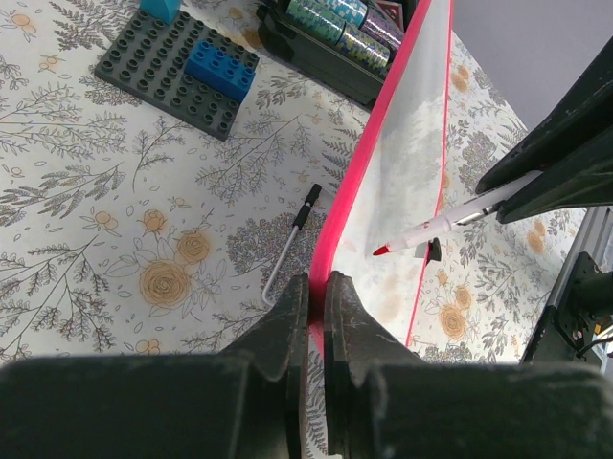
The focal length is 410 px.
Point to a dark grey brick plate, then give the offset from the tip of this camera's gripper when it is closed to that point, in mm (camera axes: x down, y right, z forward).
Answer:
(174,67), offset (-181, -136, 266)

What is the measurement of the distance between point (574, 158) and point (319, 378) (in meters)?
0.13

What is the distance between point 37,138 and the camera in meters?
0.34

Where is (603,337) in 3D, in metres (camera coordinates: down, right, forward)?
(0.170, 0.470, 0.616)

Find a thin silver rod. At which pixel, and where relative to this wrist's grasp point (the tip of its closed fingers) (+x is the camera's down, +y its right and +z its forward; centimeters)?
[288,244], offset (-0.6, -2.3, 25.8)

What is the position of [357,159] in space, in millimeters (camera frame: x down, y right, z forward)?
(-28, 21, 163)

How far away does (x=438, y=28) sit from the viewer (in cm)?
26.5

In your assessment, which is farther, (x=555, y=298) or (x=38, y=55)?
(x=555, y=298)

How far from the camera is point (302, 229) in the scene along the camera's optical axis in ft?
1.40

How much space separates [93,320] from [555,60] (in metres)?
0.86

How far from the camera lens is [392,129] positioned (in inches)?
8.27

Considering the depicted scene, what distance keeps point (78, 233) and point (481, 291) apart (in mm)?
456

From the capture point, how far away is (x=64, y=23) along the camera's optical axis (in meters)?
0.39

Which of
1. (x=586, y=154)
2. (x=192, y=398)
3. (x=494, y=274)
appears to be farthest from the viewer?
(x=494, y=274)

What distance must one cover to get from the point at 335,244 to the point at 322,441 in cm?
27.3

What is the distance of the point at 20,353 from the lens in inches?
10.92

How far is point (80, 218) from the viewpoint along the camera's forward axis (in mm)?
328

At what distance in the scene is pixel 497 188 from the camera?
0.578ft

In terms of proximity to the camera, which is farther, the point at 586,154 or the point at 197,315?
the point at 197,315
